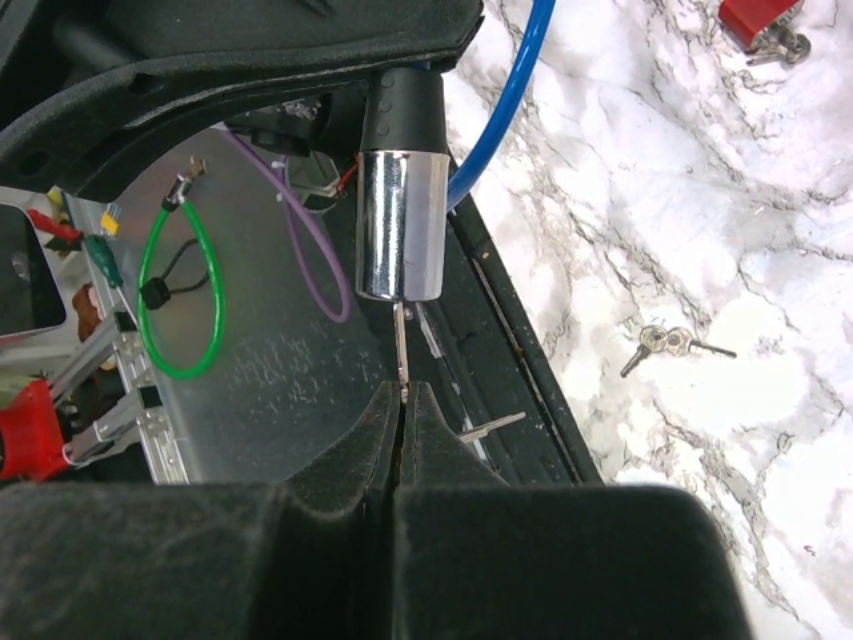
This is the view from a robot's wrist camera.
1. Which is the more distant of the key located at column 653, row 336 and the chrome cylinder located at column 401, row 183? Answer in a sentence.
Comparing how far the key located at column 653, row 336 and the chrome cylinder located at column 401, row 183 are from the camera, the farther is the key.
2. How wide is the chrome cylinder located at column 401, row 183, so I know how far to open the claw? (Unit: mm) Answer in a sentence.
A gripper closing on the chrome cylinder located at column 401, row 183 needs an opening of about 23 millimetres.
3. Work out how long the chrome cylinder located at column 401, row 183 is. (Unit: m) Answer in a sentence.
The real-world length of the chrome cylinder located at column 401, row 183 comes to approximately 0.038 metres.
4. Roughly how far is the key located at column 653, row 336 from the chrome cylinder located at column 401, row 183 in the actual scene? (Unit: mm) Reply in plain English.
Straight-line distance, the key located at column 653, row 336 to the chrome cylinder located at column 401, row 183: 292 millimetres.
